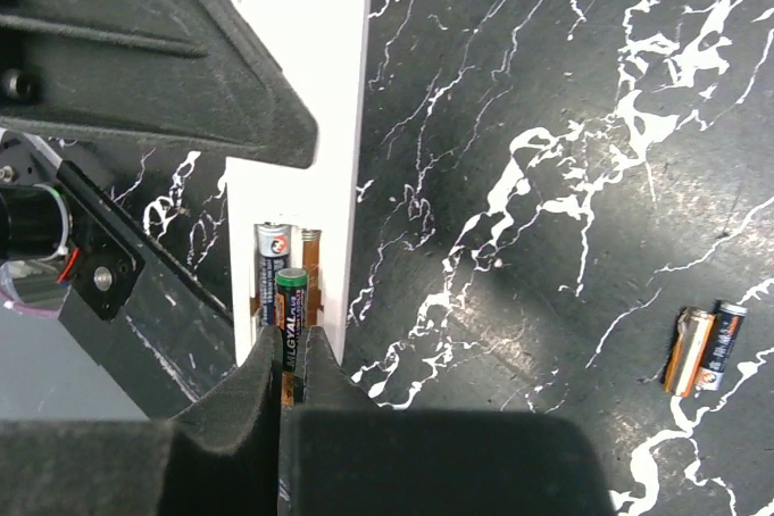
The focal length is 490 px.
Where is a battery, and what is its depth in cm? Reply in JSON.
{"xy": [729, 317], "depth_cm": 22.5}
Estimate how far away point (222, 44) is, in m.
0.114
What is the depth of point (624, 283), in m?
0.249
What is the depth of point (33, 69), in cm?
11.9
